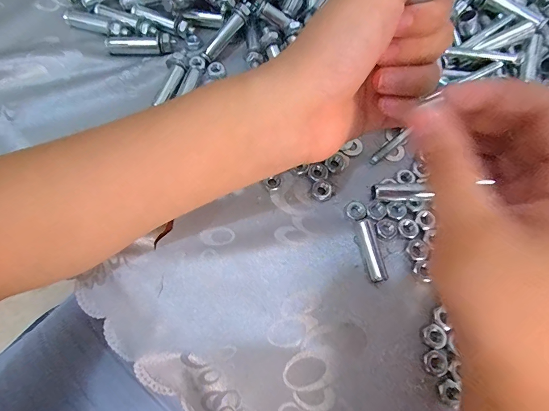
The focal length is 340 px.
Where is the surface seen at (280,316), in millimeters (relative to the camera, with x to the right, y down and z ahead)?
(3, 68, 207)

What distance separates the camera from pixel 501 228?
0.436 feet

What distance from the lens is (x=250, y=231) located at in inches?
8.77

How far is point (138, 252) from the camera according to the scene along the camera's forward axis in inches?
8.31

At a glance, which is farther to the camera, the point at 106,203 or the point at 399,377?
the point at 399,377

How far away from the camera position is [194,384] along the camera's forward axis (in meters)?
0.20

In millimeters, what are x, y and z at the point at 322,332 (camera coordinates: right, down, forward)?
(28, 77, 207)

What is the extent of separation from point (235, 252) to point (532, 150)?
0.511 ft

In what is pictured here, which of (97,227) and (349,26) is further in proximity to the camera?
(97,227)

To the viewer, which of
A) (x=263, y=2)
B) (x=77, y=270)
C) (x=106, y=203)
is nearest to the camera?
(x=106, y=203)

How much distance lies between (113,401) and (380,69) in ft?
1.20

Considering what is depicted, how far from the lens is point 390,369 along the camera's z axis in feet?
0.66

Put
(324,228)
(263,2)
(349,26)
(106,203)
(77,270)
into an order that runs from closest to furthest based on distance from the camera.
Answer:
(349,26), (106,203), (77,270), (324,228), (263,2)

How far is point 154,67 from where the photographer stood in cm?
25.6

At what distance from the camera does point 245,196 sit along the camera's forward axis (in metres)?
0.23

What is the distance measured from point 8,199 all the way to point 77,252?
1.72 inches

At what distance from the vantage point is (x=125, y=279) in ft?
0.68

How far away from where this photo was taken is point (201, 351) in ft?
0.64

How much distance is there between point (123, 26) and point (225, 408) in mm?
284

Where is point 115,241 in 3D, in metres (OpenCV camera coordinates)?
(-0.090, 0.021, 0.183)

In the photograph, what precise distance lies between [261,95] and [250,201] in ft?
0.31

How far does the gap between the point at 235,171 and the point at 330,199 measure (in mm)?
93
